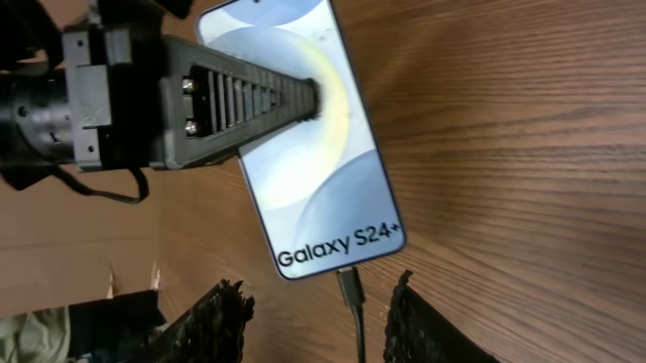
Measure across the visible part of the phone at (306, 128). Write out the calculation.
True size ≈ 7.0 cm
Opposite edges: (239, 150), (364, 110)
Apparent size = √((364 - 239)² + (150 - 110)²) = 131 px
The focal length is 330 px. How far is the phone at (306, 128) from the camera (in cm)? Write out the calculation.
Depth = focal length · true size / apparent size = 330 · 7.0 / 131 = 17.6 cm
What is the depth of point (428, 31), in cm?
30.3
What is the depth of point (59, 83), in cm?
16.8
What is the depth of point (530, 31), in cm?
24.1
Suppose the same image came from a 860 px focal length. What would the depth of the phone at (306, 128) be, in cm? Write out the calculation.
Depth = focal length · true size / apparent size = 860 · 7.0 / 131 = 46.0 cm
